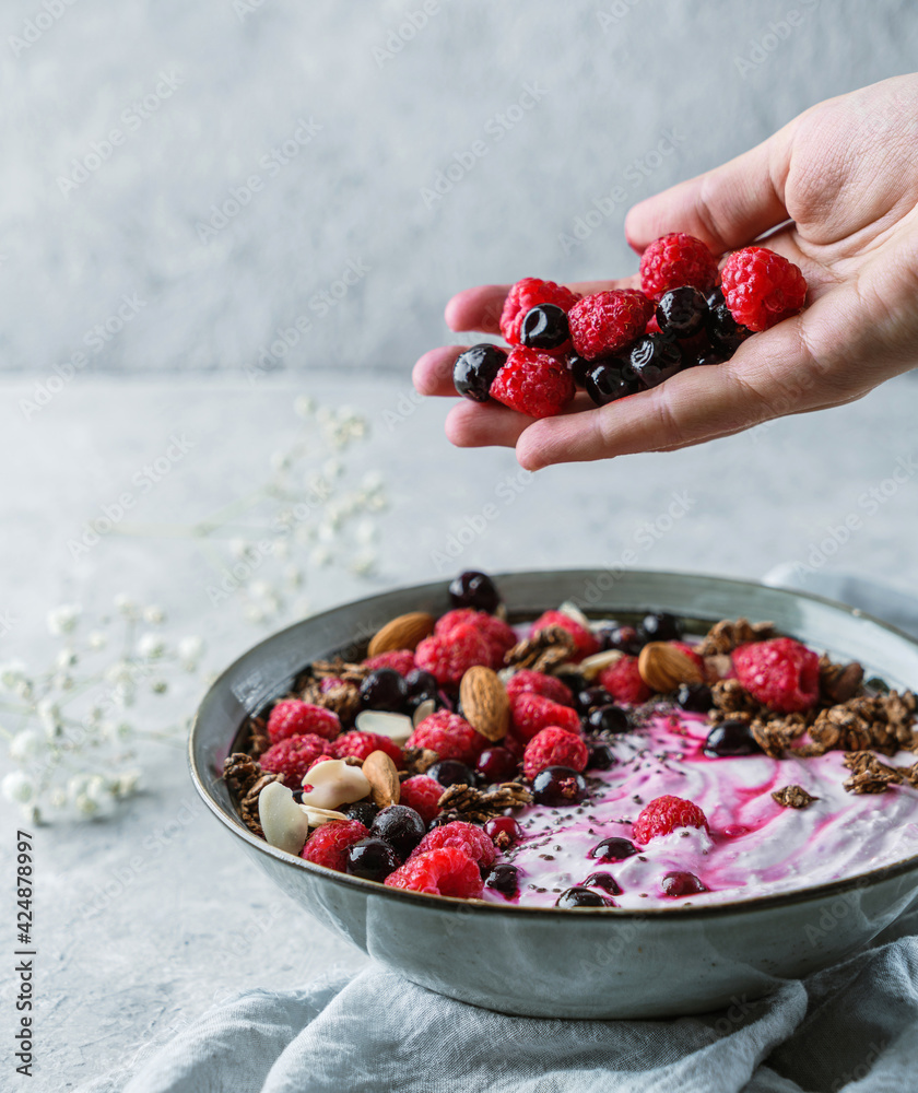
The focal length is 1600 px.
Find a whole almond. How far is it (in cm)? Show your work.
Position in the image: (485, 703)
Endpoints: (473, 668), (497, 739)
Size in the image = sqrt((497 - 473)**2 + (739 - 668)**2) = 75 px
Real size ~ 2.0 cm
Distance = focal length * real size / size in the image = 1600 * 2.0 / 75 = 42.7 cm
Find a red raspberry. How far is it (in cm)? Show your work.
Position in the image: (439, 874)
Endpoints: (389, 873), (480, 876)
Size in the image = sqrt((480 - 389)**2 + (876 - 873)**2) = 91 px
Real size ~ 2.1 cm
Distance = focal length * real size / size in the image = 1600 * 2.1 / 91 = 36.9 cm
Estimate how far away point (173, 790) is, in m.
0.484
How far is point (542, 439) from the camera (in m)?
0.417
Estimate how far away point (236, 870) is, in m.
0.445
